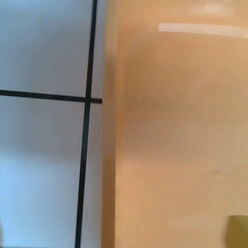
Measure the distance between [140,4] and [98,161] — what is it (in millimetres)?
100

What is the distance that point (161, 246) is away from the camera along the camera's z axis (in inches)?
6.34

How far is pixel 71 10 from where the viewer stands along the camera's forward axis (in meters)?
0.19

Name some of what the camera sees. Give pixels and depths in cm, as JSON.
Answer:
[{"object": "white tiled table", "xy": [6, 159], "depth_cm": 15.9}]

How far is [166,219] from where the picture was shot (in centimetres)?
16.5

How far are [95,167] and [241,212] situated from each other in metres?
0.10

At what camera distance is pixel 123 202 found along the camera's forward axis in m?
0.16

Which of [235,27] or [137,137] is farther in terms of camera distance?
[235,27]

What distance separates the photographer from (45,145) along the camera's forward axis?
0.542 feet

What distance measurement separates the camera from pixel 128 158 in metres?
0.17

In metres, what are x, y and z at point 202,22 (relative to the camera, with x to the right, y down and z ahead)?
(0.056, -0.072, 0.190)

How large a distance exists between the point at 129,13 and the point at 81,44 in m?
0.04

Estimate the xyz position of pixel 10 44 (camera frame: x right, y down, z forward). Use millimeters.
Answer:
(-80, -56, 176)

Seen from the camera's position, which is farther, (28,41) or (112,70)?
(28,41)

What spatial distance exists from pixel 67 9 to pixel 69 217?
5.82 inches

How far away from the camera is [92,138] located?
172mm

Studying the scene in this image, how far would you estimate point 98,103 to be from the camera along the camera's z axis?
0.584 ft

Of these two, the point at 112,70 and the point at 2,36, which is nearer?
the point at 112,70
